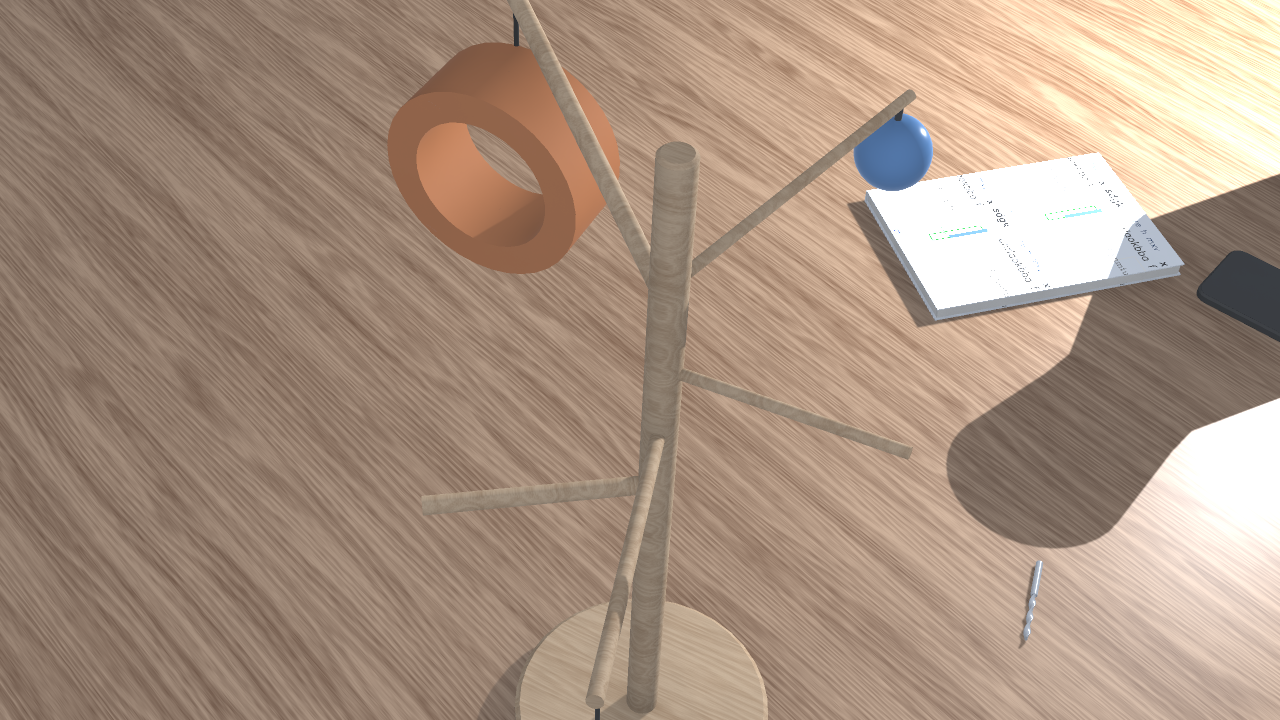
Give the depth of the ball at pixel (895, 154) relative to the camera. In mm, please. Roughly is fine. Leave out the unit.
776
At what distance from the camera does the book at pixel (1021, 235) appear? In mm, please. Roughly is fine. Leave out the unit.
1270
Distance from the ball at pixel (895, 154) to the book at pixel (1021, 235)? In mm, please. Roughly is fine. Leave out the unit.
526
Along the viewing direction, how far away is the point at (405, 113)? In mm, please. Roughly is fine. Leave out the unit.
790
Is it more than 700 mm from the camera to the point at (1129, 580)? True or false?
True
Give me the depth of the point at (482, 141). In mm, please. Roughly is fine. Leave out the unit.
1350
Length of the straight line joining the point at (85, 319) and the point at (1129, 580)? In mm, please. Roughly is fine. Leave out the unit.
778
